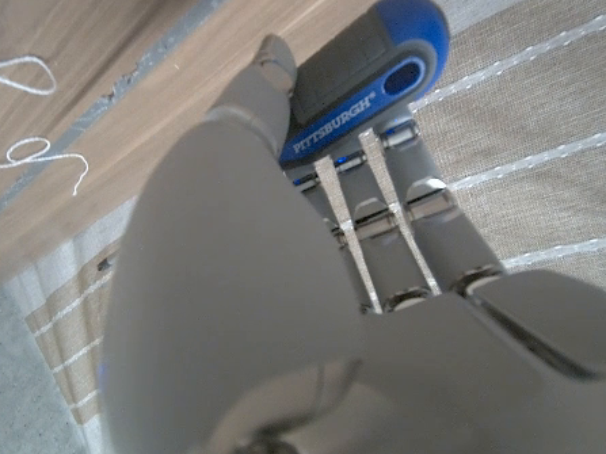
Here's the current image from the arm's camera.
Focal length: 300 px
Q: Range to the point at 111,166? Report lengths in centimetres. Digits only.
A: 36
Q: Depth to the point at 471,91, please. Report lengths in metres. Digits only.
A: 0.40
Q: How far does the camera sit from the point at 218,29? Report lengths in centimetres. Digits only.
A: 23
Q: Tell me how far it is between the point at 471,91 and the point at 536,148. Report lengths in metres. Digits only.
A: 0.10
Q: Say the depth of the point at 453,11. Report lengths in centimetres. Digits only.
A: 38
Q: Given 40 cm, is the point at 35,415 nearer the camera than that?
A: no
